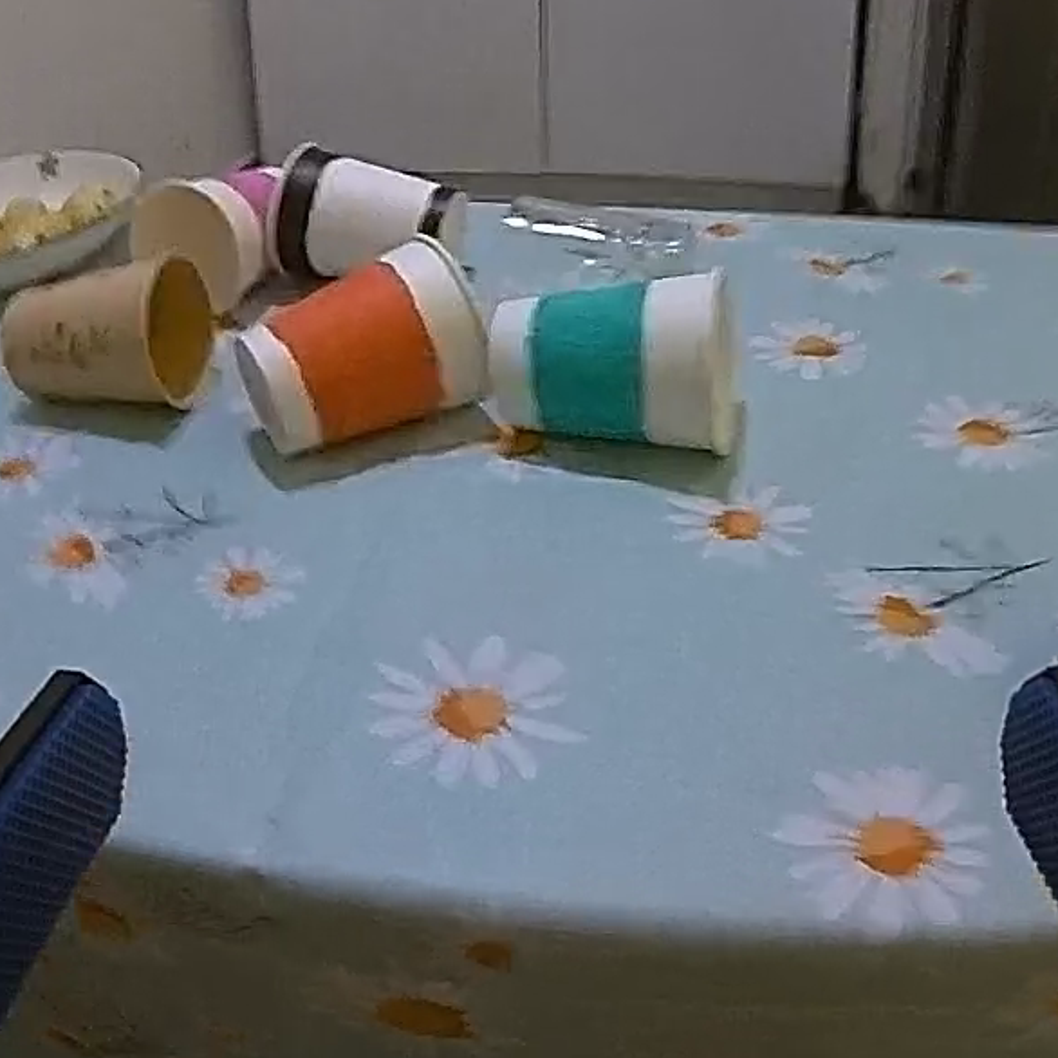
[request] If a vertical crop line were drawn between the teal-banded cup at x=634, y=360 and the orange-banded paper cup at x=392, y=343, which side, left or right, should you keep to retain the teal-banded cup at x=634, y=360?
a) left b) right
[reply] b
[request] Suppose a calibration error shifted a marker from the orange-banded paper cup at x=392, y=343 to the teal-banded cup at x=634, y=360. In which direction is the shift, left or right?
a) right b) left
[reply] a
